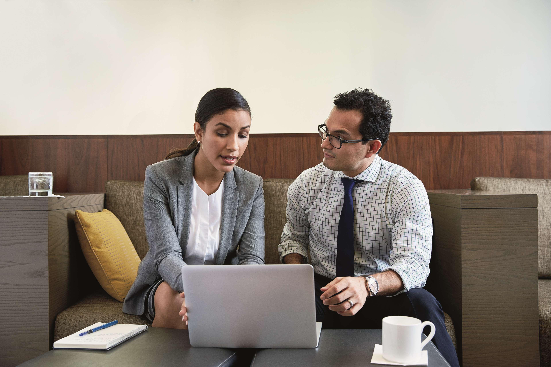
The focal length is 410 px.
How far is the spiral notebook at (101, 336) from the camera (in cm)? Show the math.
Endpoints: (53, 346), (147, 326)
Physical span ~ 24.7 cm
Span in pixels = sqrt((147 - 53)**2 + (346 - 326)**2) = 96 px
Depth = focal length * physical span / span in pixels = 410 * 24.7 / 96 = 105.5 cm
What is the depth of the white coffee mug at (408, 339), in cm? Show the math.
Endpoints: (382, 332), (435, 332)
Physical span ~ 11.2 cm
Span in pixels = 435 - 382 = 53 px
Depth = focal length * physical span / span in pixels = 410 * 11.2 / 53 = 86.6 cm
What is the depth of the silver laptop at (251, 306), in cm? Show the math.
Endpoints: (185, 304), (314, 304)
Physical span ~ 30.2 cm
Span in pixels = 314 - 185 = 129 px
Depth = focal length * physical span / span in pixels = 410 * 30.2 / 129 = 96.0 cm
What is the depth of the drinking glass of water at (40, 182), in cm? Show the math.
Endpoints: (28, 184), (52, 184)
Physical span ~ 10.9 cm
Span in pixels = 52 - 28 = 24 px
Depth = focal length * physical span / span in pixels = 410 * 10.9 / 24 = 186.2 cm
